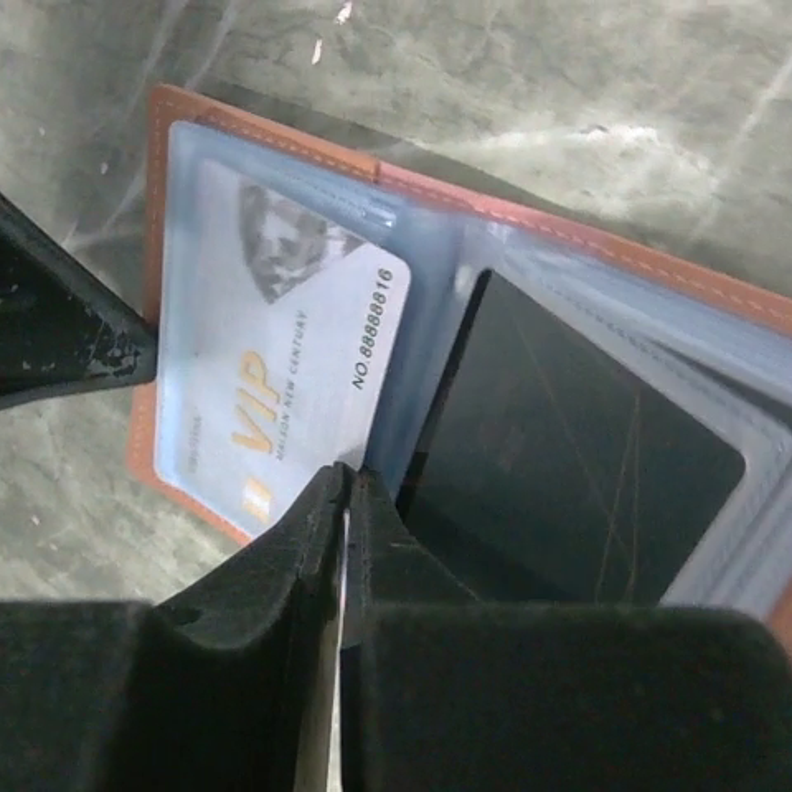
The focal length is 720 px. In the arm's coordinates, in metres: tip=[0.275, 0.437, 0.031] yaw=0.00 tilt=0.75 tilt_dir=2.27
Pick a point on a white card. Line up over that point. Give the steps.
White card: pixel (284, 378)
Going straight down, the gripper lands at: (383, 458)
Offset right in the image ~ -0.018 m
Offset up in the image ~ 0.019 m
Image right, in the arm's axes = (cos(yaw), sin(yaw)) = (cos(0.00), sin(0.00)) = (1.000, 0.000)
Image up, in the arm's axes = (-sin(yaw), cos(yaw)) = (0.000, 1.000)
Move = offset right * image right + offset up * image up = -0.018 * (1.000, 0.000) + 0.019 * (0.000, 1.000) = (-0.018, 0.019) m
Goal = tip + move = (0.275, 0.437) + (-0.018, 0.019) = (0.257, 0.456) m
Length of the move = sqrt((-0.018)**2 + 0.019**2) = 0.026 m
Lined up already (within 0.02 m)? 0.026 >= 0.02, so no
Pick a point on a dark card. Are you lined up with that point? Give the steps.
Dark card: pixel (573, 446)
Going straight down, the gripper lands at: (383, 458)
Offset right in the image ~ 0.045 m
Offset up in the image ~ 0.016 m
Image right, in the arm's axes = (cos(yaw), sin(yaw)) = (cos(0.00), sin(0.00)) = (1.000, 0.000)
Image up, in the arm's axes = (-sin(yaw), cos(yaw)) = (0.000, 1.000)
Move = offset right * image right + offset up * image up = 0.045 * (1.000, 0.000) + 0.016 * (0.000, 1.000) = (0.045, 0.016) m
Goal = tip + move = (0.275, 0.437) + (0.045, 0.016) = (0.320, 0.453) m
Length of the move = sqrt(0.045**2 + 0.016**2) = 0.048 m
Lined up (within 0.02 m)? 0.048 >= 0.02, so no
